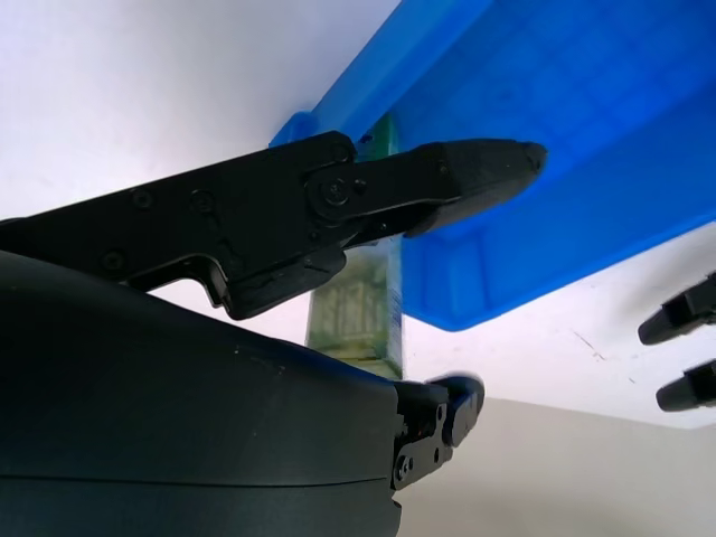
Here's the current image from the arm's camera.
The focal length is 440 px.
[INFO] nearest pick (the surface at (689,87), the carton at (355,307)): The carton at (355,307).
[INFO] closer one (the surface at (205,135), the surface at (46,26)): The surface at (46,26).
[INFO] depth at the surface at (646,266): 13.6 in.
[INFO] farther from camera (the surface at (388,326) vs the tray at (582,144)): The tray at (582,144).
[INFO] the surface at (254,238) z distance from camera: 3.1 in.
